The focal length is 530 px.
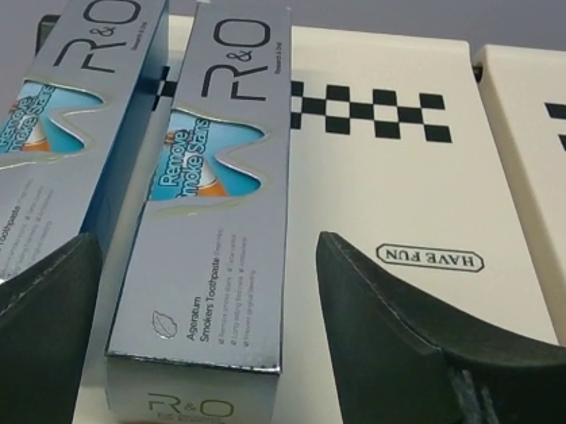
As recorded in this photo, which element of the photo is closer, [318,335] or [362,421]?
[362,421]

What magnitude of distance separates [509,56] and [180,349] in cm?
27.0

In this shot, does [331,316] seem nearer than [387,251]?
Yes

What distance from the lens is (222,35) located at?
236mm

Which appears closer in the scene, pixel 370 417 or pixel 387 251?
pixel 370 417

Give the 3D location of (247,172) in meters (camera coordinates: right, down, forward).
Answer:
(-0.012, -0.014, 0.185)

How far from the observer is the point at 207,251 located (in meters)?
0.161

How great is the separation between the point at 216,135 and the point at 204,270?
5.9 centimetres

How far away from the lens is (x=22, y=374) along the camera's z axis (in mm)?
91

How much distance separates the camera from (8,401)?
0.086m

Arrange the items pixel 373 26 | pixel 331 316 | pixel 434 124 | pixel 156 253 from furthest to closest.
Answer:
pixel 373 26 > pixel 434 124 > pixel 156 253 > pixel 331 316

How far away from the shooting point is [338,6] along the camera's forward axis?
16.29 inches

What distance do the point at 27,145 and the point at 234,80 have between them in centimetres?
8.6

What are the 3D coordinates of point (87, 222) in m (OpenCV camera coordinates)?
(-0.063, 0.003, 0.165)

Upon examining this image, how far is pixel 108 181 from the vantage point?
7.22 inches

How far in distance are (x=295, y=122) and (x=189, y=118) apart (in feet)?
0.264

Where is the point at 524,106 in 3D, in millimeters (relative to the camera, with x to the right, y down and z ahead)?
(127, -56, 289)

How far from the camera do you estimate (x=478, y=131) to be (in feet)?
0.893

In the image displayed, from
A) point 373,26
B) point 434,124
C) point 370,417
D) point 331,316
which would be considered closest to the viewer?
point 370,417

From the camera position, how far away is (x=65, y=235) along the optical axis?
0.156 meters

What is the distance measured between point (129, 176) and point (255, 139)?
0.183 ft

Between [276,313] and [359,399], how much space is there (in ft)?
0.152

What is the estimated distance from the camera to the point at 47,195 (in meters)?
0.165
